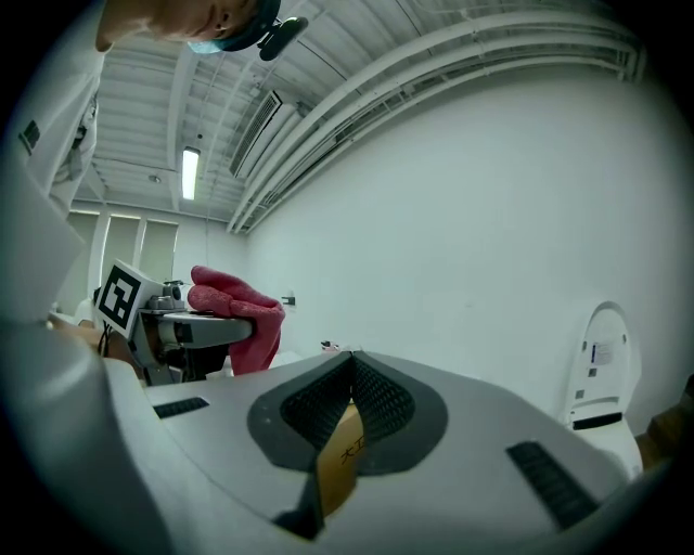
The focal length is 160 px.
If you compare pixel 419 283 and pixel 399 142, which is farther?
pixel 399 142

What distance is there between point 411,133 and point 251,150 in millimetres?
1621

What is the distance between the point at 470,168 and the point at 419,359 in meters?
1.22

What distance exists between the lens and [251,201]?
2.37 metres

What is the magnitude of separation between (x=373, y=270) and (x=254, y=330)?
105.9 cm

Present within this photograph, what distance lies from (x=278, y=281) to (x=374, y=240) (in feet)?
5.11

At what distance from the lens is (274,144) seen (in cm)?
134.8

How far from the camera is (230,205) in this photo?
2.75 m

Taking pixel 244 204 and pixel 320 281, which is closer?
pixel 320 281

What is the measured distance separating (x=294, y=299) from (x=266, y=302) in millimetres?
1792

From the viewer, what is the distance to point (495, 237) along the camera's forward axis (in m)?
0.69

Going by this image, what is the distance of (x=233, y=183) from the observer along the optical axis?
2192mm

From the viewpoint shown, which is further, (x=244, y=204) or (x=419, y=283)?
(x=244, y=204)

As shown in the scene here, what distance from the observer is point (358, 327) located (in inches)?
48.19

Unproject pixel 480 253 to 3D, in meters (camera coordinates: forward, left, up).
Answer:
(0.734, -0.705, 0.109)

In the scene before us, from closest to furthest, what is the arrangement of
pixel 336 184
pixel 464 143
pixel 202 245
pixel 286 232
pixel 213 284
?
pixel 213 284 < pixel 464 143 < pixel 336 184 < pixel 286 232 < pixel 202 245

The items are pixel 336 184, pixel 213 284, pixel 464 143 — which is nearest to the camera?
pixel 213 284

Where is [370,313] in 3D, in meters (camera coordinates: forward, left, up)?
(1.166, -0.153, -0.295)

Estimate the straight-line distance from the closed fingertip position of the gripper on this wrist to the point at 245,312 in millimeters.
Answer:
106

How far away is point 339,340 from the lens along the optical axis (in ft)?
4.40

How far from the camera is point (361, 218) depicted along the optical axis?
128.0 cm

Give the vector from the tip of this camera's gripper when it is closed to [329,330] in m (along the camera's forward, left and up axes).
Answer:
(1.331, 0.179, -0.465)

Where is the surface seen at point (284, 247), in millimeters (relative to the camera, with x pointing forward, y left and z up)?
(2093, 870, 347)

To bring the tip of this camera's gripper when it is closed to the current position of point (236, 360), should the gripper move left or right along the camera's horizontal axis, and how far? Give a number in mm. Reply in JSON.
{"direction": "left", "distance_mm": 120}

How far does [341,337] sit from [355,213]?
1067 millimetres

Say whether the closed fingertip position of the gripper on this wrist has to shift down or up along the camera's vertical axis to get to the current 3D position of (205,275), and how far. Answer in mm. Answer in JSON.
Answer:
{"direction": "up", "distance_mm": 50}

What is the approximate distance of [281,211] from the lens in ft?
7.52
